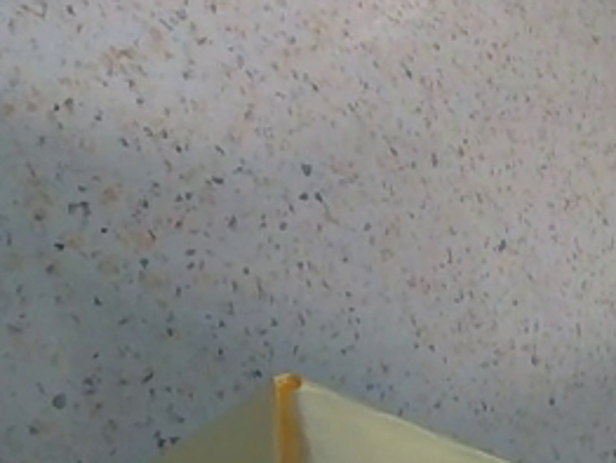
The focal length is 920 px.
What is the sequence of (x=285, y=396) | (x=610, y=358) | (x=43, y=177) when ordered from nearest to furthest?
(x=285, y=396) → (x=43, y=177) → (x=610, y=358)

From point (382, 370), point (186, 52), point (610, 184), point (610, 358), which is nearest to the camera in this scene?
point (186, 52)

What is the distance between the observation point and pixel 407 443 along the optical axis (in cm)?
11.5

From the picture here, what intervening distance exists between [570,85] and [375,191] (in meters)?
0.184

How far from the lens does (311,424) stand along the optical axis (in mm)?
102

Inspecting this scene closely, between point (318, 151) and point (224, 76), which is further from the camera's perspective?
point (318, 151)

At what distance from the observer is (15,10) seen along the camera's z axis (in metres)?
0.205

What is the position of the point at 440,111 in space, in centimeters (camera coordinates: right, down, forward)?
(4.8, -4.4, 33.9)

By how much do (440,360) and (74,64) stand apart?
0.152 m

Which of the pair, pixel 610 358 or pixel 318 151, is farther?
pixel 610 358

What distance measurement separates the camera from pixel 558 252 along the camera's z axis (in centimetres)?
38.3

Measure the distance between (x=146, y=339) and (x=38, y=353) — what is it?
0.096 ft

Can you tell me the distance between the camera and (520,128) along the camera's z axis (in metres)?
0.386

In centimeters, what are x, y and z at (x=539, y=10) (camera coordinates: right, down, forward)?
(10.8, -10.3, 43.3)

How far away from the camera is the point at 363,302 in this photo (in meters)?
0.275

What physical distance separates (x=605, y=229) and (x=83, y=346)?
29.5cm

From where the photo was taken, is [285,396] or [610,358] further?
[610,358]

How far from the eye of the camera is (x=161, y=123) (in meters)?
0.230

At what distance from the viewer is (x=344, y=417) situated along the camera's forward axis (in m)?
0.108

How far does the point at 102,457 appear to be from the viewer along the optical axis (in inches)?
7.58

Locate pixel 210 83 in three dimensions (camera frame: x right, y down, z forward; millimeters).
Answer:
(-27, -40, 248)

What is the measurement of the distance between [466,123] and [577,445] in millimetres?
130

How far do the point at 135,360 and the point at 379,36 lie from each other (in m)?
0.163
